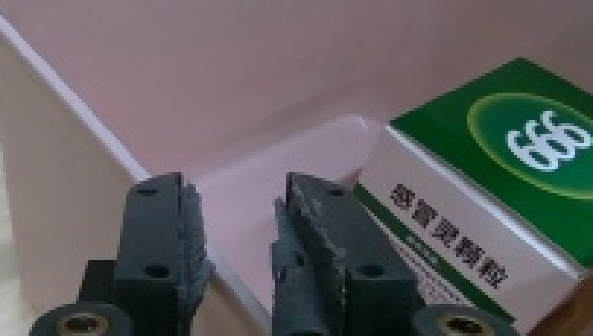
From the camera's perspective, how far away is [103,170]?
10.6 cm

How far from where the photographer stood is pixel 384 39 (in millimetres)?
310

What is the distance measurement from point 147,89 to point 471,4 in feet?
0.49

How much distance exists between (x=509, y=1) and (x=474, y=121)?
0.07m

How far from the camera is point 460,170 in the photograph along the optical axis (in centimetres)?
21.4

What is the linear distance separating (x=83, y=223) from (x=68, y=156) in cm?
2.3

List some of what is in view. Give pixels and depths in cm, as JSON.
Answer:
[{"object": "box wall", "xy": [59, 112], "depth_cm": 11.4}]

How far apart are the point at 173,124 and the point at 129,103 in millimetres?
28

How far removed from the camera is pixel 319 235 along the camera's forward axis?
0.292 feet

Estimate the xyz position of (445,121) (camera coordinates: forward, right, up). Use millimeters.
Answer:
(232, 50, 16)

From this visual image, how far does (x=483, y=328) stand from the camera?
7.5cm

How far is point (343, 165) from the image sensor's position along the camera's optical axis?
0.31 meters

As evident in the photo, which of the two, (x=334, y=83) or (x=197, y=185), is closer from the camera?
(x=197, y=185)

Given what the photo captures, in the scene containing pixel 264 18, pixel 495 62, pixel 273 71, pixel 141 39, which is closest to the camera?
pixel 141 39

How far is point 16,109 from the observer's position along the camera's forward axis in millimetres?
148

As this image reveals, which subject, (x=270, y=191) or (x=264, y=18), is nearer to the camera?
(x=264, y=18)

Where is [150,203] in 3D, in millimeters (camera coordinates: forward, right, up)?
(90, -21, -5)

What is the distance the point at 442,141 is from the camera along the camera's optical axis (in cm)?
22.3
